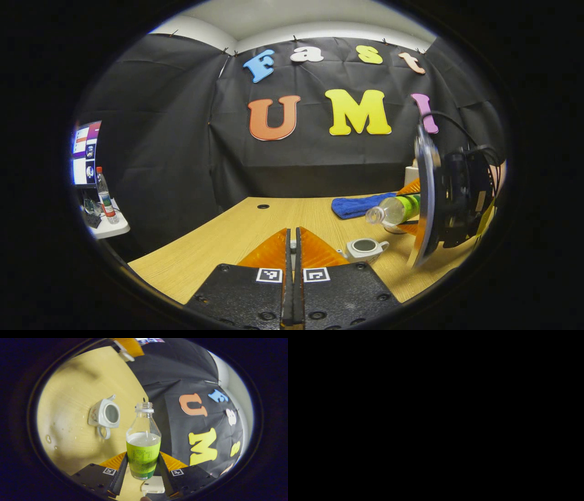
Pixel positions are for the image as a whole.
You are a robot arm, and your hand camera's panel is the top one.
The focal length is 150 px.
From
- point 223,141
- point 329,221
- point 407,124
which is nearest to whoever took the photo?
point 329,221

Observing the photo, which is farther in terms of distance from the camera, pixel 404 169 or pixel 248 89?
pixel 248 89

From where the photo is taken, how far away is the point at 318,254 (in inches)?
3.49

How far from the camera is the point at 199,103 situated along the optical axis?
0.69 metres

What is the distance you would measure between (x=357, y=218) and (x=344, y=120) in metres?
0.53

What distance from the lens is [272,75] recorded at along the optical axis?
0.76 meters

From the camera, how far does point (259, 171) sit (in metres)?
0.76

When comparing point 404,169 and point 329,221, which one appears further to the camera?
point 404,169

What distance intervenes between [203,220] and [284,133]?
73.1 cm

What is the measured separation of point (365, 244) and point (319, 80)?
877 millimetres

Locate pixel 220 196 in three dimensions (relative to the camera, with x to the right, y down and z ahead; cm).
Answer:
(-44.6, 19.3, 80.7)

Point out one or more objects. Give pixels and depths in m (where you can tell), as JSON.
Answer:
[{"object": "monitor", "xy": [84, 151]}, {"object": "wooden table", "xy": [237, 233], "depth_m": 0.355}, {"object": "white teapot", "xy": [364, 247], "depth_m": 0.190}, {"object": "blue cloth", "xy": [356, 205], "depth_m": 0.462}, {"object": "bottle", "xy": [392, 211], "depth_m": 0.177}]

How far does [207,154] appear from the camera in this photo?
30.38 inches

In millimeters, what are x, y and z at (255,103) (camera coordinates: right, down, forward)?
(-220, -444, 777)

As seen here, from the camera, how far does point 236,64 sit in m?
0.79

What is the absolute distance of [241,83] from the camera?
793 mm

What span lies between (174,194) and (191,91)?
2.274 feet

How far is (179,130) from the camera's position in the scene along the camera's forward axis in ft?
1.93
